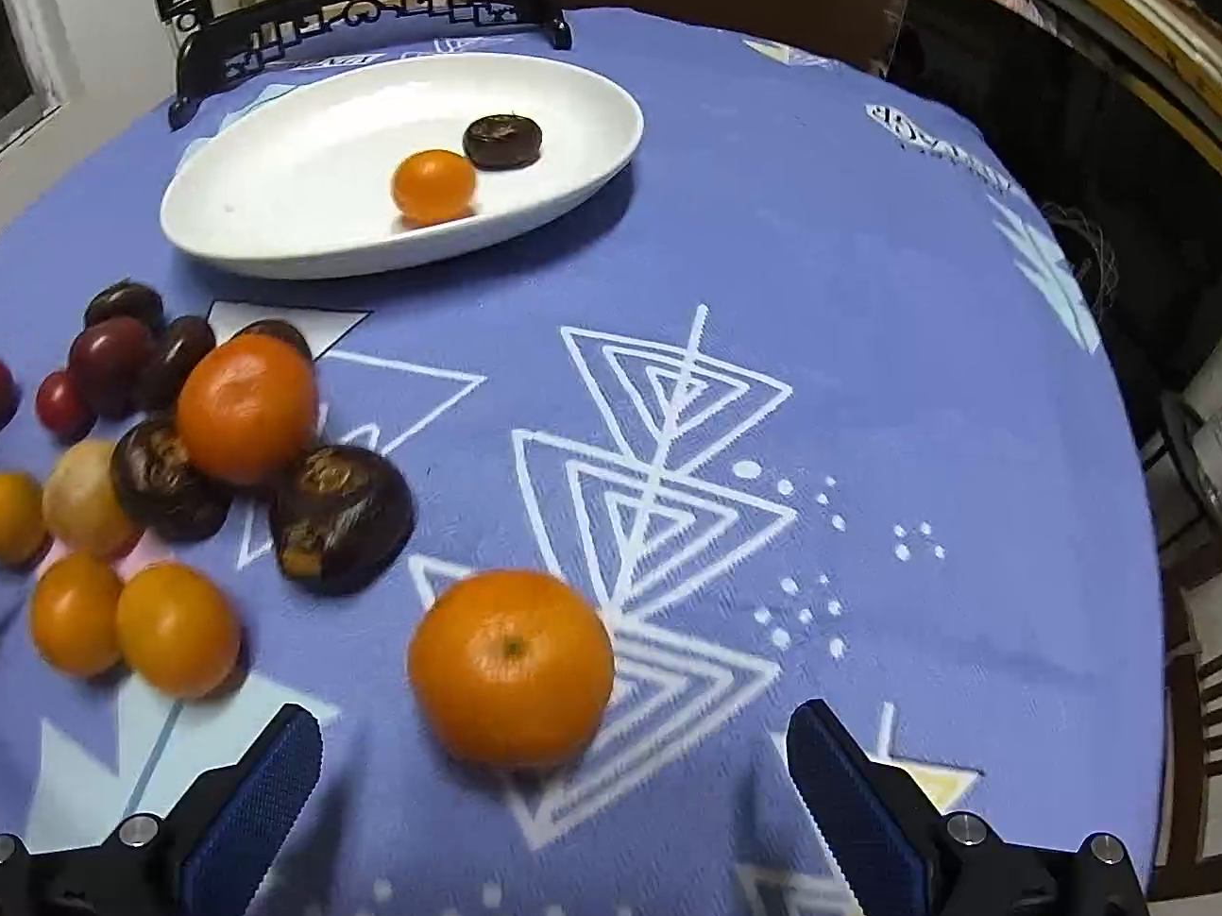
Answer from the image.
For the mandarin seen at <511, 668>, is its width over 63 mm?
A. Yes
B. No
B
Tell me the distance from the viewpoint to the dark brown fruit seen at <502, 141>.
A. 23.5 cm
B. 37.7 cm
A
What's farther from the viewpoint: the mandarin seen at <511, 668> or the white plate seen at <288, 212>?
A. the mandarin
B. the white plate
B
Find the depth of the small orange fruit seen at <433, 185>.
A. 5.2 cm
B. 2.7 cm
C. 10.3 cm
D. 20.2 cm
D
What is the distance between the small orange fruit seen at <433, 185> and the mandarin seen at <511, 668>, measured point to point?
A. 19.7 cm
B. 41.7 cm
A
